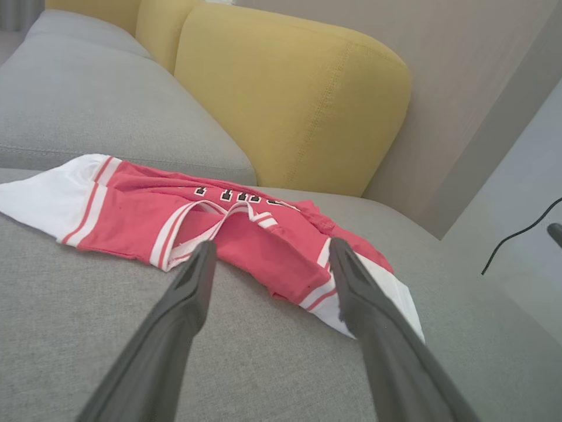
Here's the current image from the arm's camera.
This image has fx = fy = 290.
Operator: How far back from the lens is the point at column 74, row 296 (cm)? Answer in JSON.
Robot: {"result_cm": 19.9}
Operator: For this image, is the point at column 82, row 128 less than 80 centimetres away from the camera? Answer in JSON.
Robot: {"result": true}
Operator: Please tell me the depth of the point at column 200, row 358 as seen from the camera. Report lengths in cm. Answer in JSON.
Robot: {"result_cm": 19.7}
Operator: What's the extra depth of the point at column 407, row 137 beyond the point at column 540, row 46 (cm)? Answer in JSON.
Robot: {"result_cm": 19.9}
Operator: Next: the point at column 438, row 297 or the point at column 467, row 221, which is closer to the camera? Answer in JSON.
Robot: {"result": "point at column 438, row 297"}
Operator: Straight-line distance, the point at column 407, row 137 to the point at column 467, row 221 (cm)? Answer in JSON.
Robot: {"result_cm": 34.3}
